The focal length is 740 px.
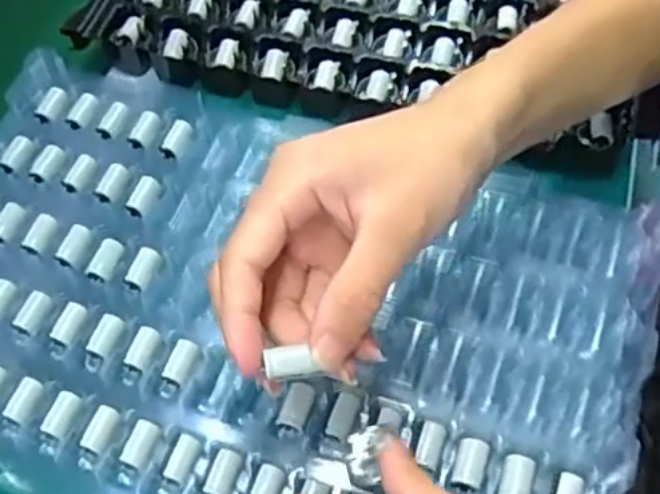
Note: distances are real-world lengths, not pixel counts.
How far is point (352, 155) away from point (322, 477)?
0.447ft

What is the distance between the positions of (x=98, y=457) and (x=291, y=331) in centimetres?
10.4

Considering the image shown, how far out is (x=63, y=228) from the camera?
1.249 feet

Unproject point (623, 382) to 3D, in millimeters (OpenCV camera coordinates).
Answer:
(134, 63, 343)

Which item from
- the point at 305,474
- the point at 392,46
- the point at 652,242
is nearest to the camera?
the point at 305,474

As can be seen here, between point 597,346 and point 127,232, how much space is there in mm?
239

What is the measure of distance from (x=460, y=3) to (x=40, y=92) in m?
0.268

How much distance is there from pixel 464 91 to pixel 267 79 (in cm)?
19.0

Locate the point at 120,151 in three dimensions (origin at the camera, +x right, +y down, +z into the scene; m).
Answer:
(-0.117, -0.053, 0.411)

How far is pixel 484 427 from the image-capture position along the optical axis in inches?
12.84

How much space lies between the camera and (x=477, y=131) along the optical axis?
0.291 metres

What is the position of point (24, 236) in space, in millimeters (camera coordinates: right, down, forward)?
(-158, -5, 376)

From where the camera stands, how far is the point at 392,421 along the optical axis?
1.069ft

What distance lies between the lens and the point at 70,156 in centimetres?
40.6

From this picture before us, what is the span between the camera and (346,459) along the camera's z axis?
1.026ft

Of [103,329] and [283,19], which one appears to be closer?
[103,329]

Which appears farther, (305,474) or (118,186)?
(118,186)

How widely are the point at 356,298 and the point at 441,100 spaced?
0.295 ft

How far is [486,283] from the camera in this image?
37.2cm

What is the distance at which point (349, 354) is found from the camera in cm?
27.6

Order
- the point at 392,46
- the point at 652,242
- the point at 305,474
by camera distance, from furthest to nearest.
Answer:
1. the point at 392,46
2. the point at 652,242
3. the point at 305,474

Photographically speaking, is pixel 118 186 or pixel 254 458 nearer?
pixel 254 458

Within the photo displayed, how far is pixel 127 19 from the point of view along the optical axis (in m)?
0.493
